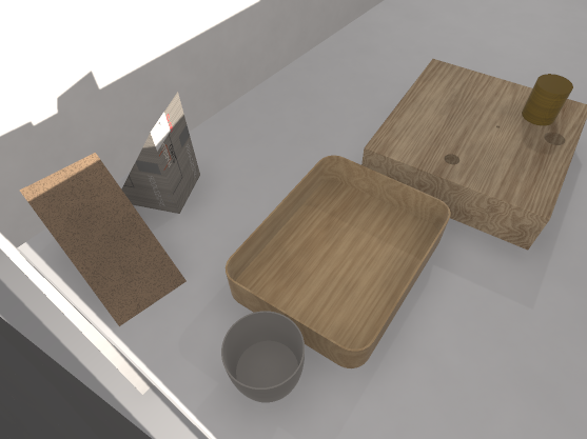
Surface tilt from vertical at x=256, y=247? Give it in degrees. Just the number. 2
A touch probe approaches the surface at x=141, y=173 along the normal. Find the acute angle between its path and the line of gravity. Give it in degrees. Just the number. 90
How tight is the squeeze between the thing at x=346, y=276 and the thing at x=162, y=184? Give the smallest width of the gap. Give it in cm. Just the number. 11
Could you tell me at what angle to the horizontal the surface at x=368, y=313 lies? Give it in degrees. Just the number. 0
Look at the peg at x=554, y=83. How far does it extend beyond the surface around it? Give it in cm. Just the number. 4
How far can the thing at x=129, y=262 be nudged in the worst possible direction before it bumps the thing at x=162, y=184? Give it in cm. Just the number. 1
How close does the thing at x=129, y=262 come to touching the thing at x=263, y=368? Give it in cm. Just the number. 10
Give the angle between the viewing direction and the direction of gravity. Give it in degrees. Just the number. 40
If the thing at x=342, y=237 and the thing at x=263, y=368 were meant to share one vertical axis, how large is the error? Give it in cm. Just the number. 14
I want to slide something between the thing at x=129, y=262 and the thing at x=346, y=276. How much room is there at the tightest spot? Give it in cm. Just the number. 5
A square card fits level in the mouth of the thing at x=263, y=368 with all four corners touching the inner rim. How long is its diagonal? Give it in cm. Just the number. 7
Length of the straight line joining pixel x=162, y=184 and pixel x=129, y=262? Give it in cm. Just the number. 9
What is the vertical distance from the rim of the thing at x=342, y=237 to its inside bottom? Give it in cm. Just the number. 4
